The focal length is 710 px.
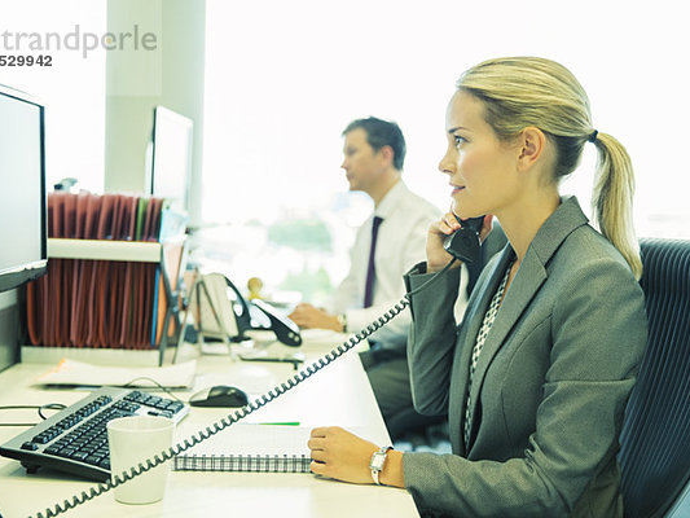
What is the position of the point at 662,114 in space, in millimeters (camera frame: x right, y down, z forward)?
(1588, -723, 3525)

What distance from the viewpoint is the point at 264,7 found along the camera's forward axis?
143 inches

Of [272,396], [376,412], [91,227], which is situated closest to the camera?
[272,396]

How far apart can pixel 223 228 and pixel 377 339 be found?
1.41 meters

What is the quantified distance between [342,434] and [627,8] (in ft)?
10.5

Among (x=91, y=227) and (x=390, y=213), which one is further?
(x=390, y=213)

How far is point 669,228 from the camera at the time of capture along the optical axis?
3583 mm

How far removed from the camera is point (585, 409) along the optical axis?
1014 mm

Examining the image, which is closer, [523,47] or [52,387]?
[52,387]

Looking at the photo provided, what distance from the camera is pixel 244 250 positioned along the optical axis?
373 cm

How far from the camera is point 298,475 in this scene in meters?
1.04

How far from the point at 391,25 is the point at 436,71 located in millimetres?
332

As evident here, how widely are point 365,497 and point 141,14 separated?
9.57ft

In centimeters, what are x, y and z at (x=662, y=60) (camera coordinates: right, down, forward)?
(158, -99, 351)

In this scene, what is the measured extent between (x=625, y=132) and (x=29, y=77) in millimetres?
2731

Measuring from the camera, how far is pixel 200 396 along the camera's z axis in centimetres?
138

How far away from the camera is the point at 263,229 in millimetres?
3705

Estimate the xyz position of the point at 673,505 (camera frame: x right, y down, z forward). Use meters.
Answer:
(0.47, 0.36, 1.01)

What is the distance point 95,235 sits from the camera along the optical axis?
1.69m

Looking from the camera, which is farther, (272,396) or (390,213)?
(390,213)

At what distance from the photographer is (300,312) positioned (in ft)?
7.61

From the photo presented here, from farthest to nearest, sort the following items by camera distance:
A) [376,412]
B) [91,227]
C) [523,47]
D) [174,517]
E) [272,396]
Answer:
[523,47] → [91,227] → [376,412] → [272,396] → [174,517]

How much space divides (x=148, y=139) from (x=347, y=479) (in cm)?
254
